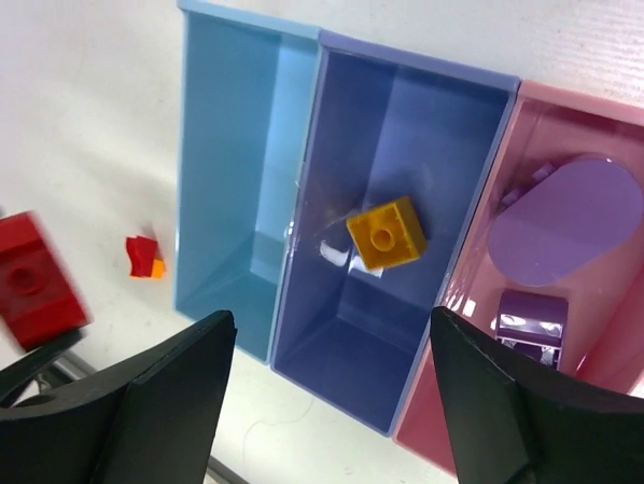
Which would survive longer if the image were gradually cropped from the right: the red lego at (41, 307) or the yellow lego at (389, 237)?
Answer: the red lego
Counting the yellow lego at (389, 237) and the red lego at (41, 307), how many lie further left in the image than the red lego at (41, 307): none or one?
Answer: none
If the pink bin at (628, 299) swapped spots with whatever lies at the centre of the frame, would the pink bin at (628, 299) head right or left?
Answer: left
